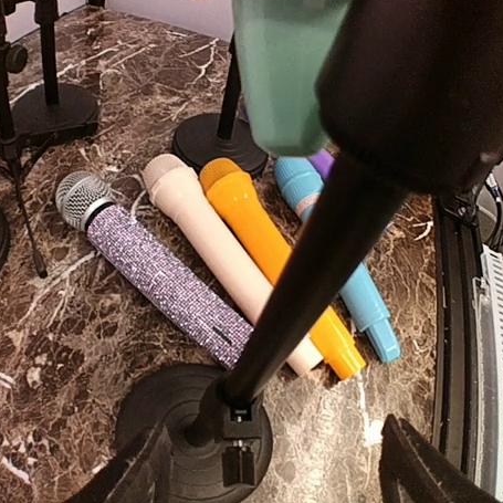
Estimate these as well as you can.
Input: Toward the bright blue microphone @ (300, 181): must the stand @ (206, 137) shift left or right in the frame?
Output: Right.
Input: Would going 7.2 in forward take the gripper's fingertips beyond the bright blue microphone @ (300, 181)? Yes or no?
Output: No.
